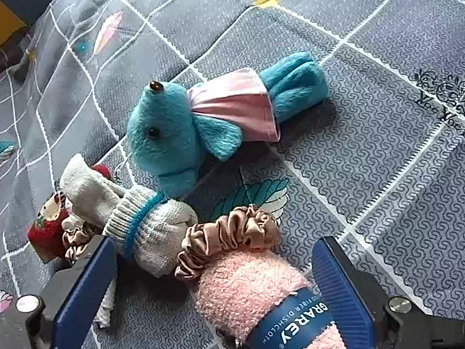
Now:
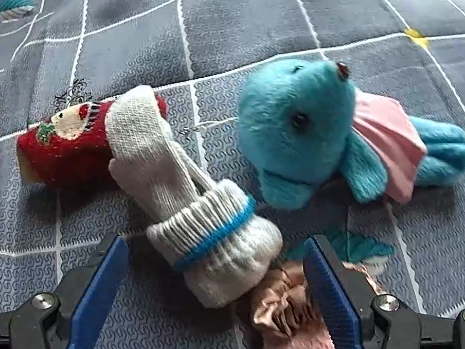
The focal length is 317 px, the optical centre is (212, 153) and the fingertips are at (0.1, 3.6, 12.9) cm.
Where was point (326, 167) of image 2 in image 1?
[188, 151]
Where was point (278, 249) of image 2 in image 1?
[188, 213]
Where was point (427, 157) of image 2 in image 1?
[279, 94]
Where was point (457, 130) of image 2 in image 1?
[297, 55]
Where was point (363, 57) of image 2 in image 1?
[223, 49]
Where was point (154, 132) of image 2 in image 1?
[84, 174]
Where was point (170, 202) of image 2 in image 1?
[107, 211]
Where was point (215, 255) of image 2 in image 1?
[143, 231]
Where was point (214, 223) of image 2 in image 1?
[133, 210]
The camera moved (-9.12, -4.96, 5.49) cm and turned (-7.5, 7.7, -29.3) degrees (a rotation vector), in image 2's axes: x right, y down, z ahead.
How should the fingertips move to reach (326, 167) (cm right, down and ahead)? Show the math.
Same point in image 1: (188, 151)
Lens distortion: small
Corrected for the turn = (188, 151) rotated by (7.5, -7.7, 29.3) degrees = (161, 88)
Disparity in x = 161 - 326 = -165 px
Pixels from centre = 161 - 212 = -51 px
Depth = (focal length · move right - pixels from centre · move ahead) / disparity = (317 · (-9.12) - (-51) · 5.49) / (-165) = (-2891.04 - (-279.99)) / (-165) = -2611.05 / (-165) = 15.8 cm
Right of the camera ≈ 6.0 cm
Down from the camera ≈ 0.7 cm
From the fingertips = (right, down, depth) - fingertips = (6.0, 0.7, 15.8) - (0.1, 3.6, 12.9) = (5.9, -2.9, 2.9) cm
Between the fingers? no
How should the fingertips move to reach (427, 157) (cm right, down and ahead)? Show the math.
Same point in image 1: (279, 94)
Lens distortion: too large to triangulate
Depth by eye ≈ 16.1 cm
Right of the camera ≈ 13.2 cm
Down from the camera ≈ 0.3 cm
From the fingertips = (right, down, depth) - fingertips = (13.2, 0.3, 16.1) - (0.1, 3.6, 12.9) = (13.1, -3.3, 3.2) cm
Between the fingers? no
